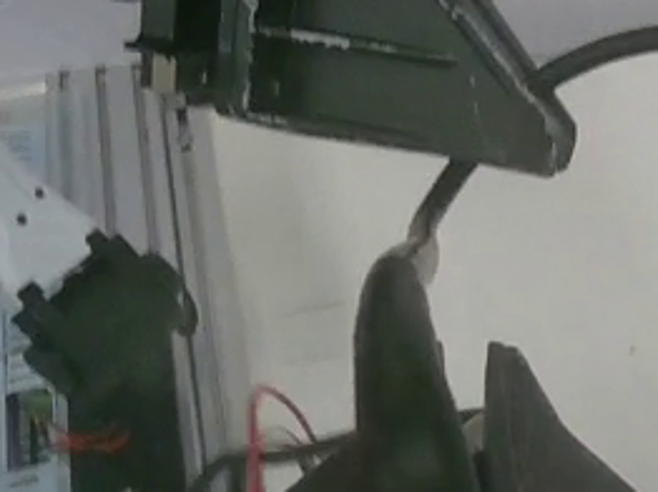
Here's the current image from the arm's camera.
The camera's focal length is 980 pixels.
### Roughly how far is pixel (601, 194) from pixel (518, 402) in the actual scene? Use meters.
0.692 metres

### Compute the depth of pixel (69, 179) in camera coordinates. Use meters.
0.803 metres

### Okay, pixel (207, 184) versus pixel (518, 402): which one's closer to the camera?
pixel (518, 402)

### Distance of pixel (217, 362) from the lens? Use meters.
0.703 metres

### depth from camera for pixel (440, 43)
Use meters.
0.233 metres

